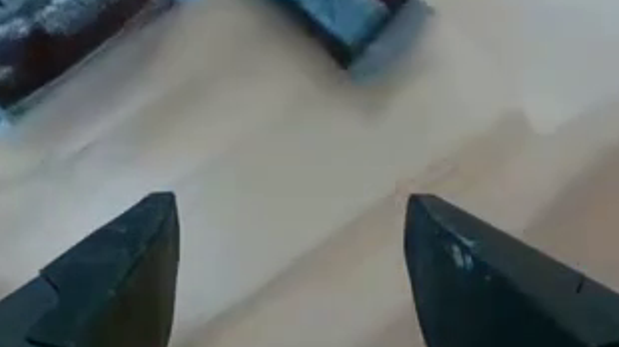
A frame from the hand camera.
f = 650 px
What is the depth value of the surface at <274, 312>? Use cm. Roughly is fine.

20

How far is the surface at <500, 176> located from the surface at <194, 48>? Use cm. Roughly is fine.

10

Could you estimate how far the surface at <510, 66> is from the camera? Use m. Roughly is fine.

0.19

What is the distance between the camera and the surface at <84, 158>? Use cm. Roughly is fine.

19

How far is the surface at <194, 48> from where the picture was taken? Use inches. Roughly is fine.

7

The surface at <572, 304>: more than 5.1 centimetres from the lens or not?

Yes

